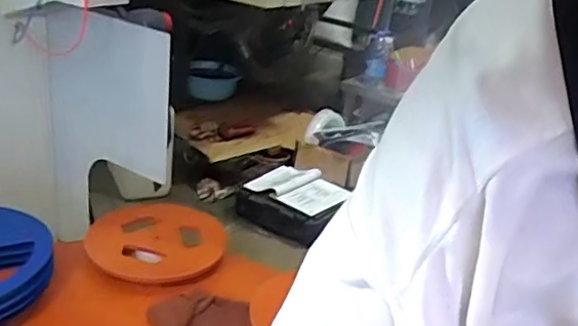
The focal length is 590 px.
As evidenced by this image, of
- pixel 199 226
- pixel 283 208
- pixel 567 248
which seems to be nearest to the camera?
pixel 567 248

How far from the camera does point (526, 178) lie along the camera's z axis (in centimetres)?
21.4

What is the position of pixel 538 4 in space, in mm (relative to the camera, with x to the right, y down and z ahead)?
(92, -58, 216)

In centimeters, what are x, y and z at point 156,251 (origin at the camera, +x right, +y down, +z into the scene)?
(-26.2, 17.5, 116.0)

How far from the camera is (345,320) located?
298mm

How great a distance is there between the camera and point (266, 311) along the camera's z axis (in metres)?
1.03

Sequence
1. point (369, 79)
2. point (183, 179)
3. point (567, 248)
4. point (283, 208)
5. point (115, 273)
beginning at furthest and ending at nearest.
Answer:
1. point (369, 79)
2. point (183, 179)
3. point (283, 208)
4. point (115, 273)
5. point (567, 248)

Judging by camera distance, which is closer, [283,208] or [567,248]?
[567,248]

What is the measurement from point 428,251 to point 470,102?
64mm

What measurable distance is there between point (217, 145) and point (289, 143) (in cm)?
43.7

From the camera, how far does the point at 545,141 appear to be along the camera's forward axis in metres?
0.21

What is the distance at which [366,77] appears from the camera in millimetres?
2802

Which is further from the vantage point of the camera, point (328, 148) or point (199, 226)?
point (328, 148)

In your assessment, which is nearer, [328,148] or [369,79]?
[328,148]

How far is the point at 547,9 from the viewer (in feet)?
0.69

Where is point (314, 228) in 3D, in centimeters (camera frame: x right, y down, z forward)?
(9.3, 24.0, 216.8)

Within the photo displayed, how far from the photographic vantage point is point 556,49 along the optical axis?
0.21 m

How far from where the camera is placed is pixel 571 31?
0.682ft

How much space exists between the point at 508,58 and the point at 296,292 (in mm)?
176

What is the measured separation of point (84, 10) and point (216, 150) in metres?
1.46

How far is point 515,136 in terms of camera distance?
0.697 ft

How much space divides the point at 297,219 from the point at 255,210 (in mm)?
169

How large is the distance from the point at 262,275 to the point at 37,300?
1.291ft
